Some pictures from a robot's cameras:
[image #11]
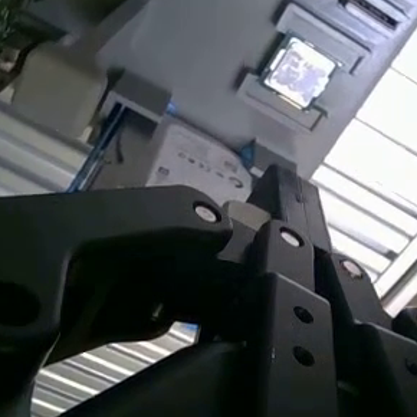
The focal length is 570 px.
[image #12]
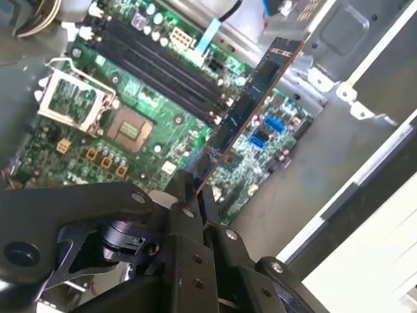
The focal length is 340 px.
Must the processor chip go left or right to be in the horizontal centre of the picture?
right
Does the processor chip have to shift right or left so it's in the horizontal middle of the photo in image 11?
left
